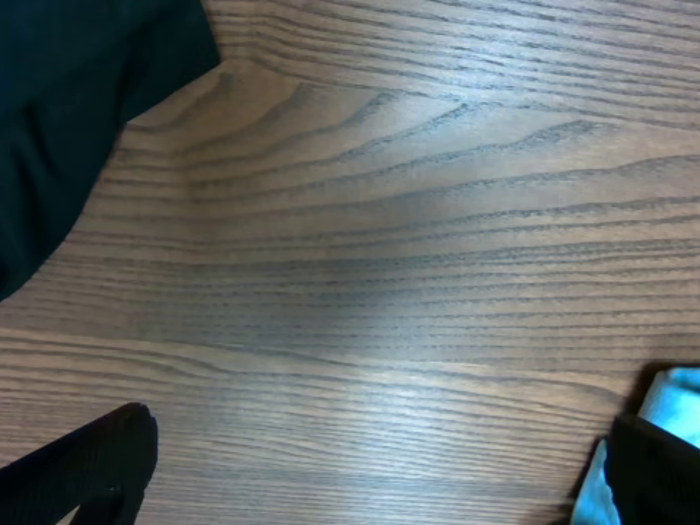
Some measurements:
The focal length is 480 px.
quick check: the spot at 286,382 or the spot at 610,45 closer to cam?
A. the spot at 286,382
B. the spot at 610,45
B. the spot at 610,45
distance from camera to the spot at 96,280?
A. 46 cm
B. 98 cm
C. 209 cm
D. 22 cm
D. 22 cm
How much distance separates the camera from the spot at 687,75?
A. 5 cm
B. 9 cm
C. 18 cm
C. 18 cm
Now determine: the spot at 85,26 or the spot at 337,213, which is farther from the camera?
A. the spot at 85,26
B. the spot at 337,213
B. the spot at 337,213
